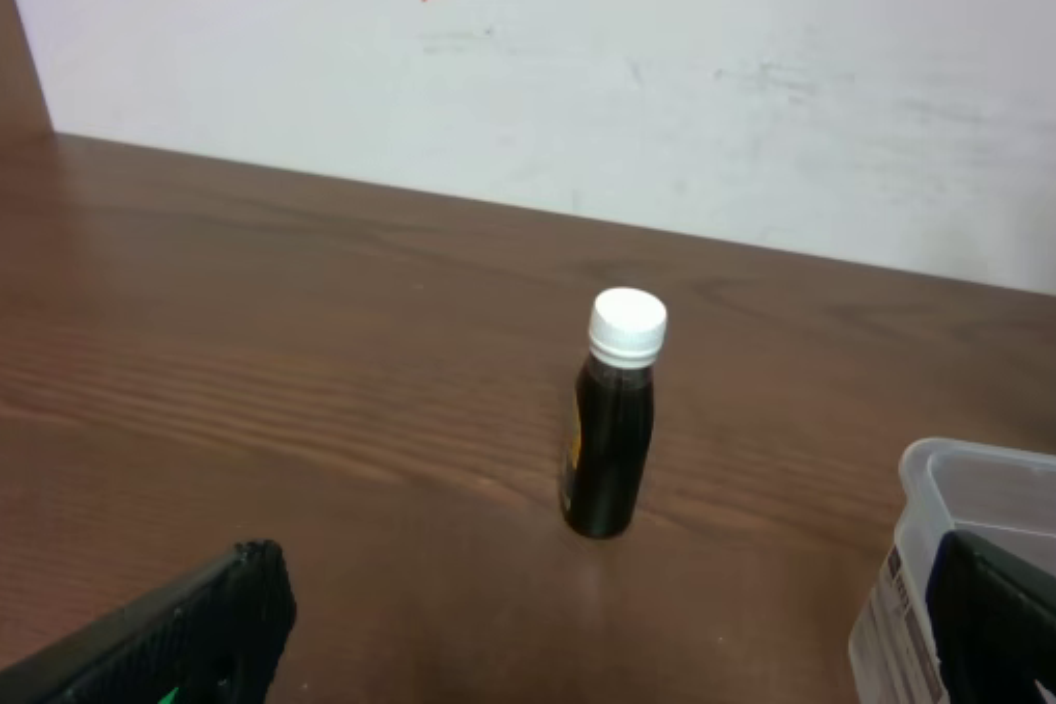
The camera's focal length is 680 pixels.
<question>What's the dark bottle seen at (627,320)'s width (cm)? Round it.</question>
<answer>3 centimeters</answer>
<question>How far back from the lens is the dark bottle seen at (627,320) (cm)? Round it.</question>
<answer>26 centimeters</answer>
